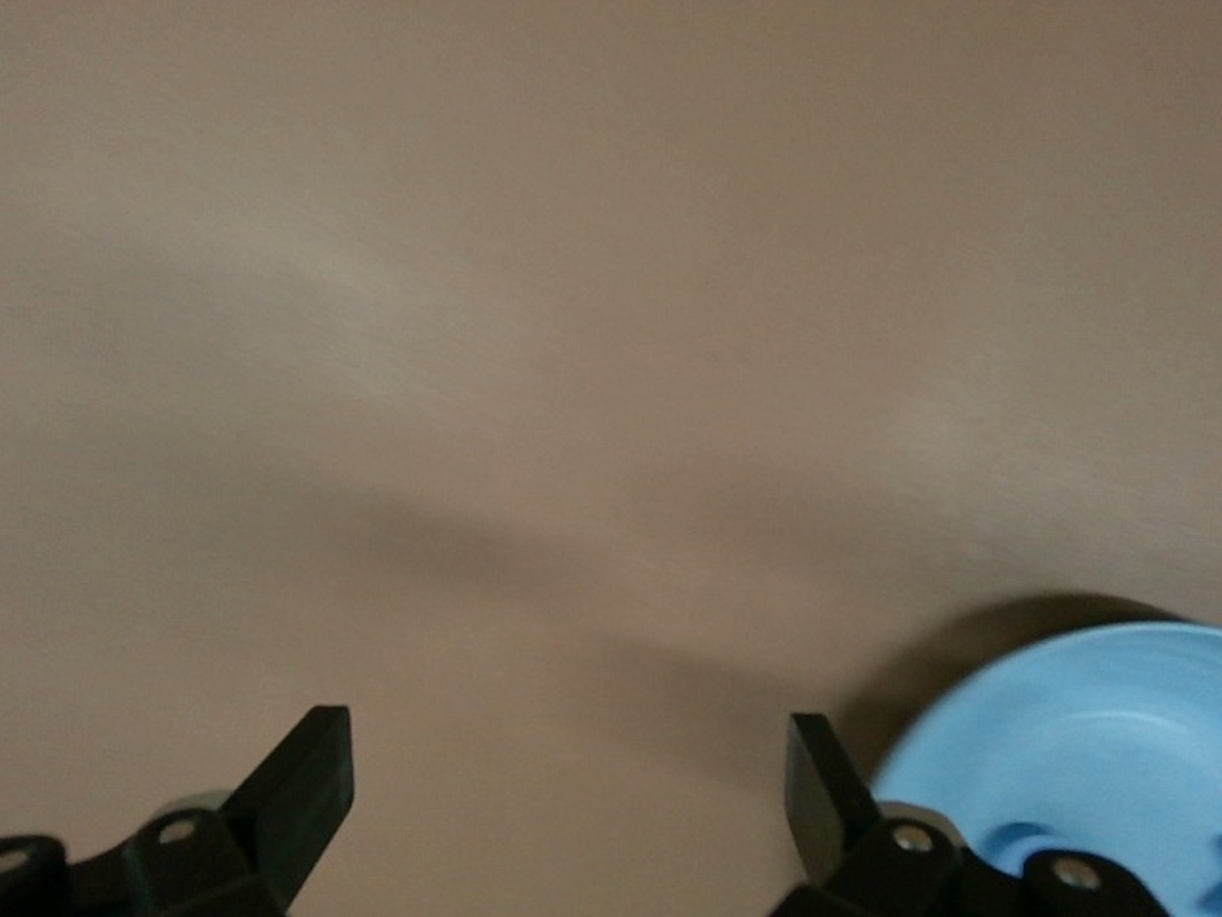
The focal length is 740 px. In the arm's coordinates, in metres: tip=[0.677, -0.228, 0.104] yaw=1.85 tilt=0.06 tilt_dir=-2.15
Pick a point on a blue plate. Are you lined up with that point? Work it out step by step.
Blue plate: at (1079, 744)
Where the gripper would land: (601, 624)
Offset right in the image ≈ 0.168 m
Offset up in the image ≈ -0.042 m
Image right, in the arm's axes = (cos(yaw), sin(yaw)) = (cos(1.85), sin(1.85)) = (-0.276, 0.961)
Image up, in the arm's axes = (-sin(yaw), cos(yaw)) = (-0.961, -0.276)
Move = offset right · image right + offset up · image up = 0.168 · (-0.276, 0.961) + (-0.042) · (-0.961, -0.276) = (-0.006, 0.173) m
Goal = tip + move = (0.677, -0.228) + (-0.006, 0.173) = (0.671, -0.055) m
Distance to move = √((-0.006)² + 0.173²) = 0.173 m
Lined up (within 0.02 m)? 0.173 ≥ 0.02, so no
